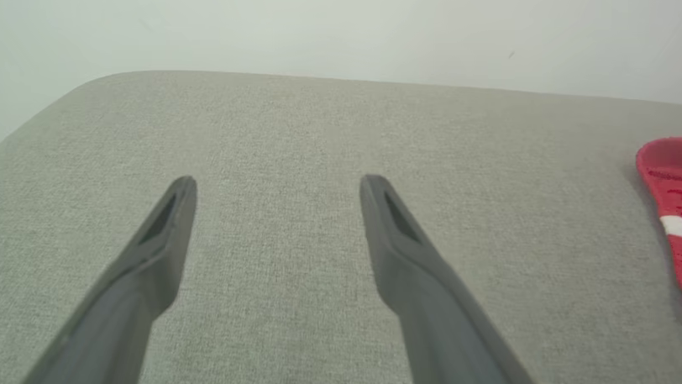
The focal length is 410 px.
(1) depth from camera for the spot at pixel x=479, y=186
Round it. Say it as you would aloud.
Solution: Thirty-three centimetres
(2) Q: distance between the spot at pixel x=479, y=186 and the spot at pixel x=412, y=30? Round it. Say it as you would aloud.
Solution: Forty-one centimetres
(3) Could you estimate how far the spot at pixel x=27, y=209 is from the camera? Round it. Say it as you would aloud.
Solution: Twenty-seven centimetres
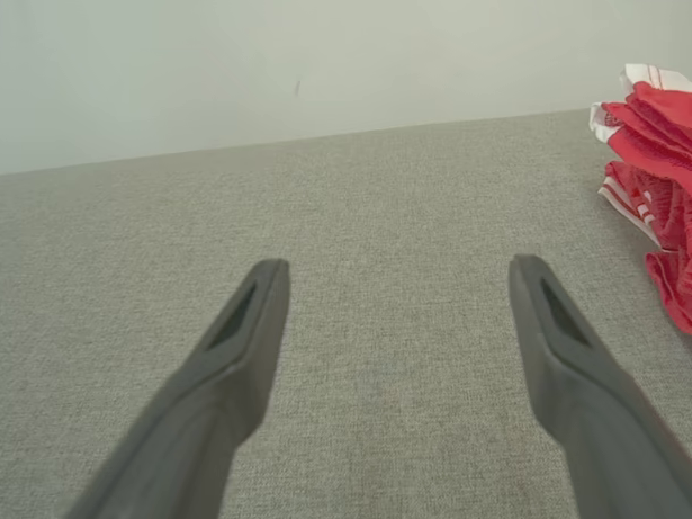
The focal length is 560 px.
(4) depth from camera for the spot at pixel x=32, y=312
Round it. Say it as you would aloud.
Solution: Thirty-two centimetres
(5) Q: distance between the spot at pixel x=113, y=80 and the spot at pixel x=670, y=386? Round it. Say it as you would aloud.
Solution: Sixty-six centimetres
(6) Could you estimate how far the spot at pixel x=670, y=386 is from the camera? Round it. Say it as you would aloud.
Solution: Twenty centimetres
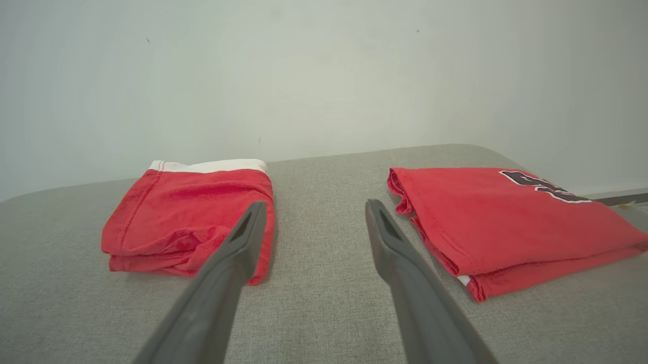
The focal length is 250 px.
(7) depth from camera for the spot at pixel x=320, y=234
Round it. Say it as you would aloud.
Solution: Twenty-seven centimetres
(8) Q: distance between the spot at pixel x=494, y=87 and the spot at pixel x=413, y=161? Round it. Say it as you would aloud.
Solution: Thirty-six centimetres
(9) Could you estimate how far the spot at pixel x=536, y=151 is from the camera? Round it. Say it as you would aloud.
Solution: Sixty-six centimetres
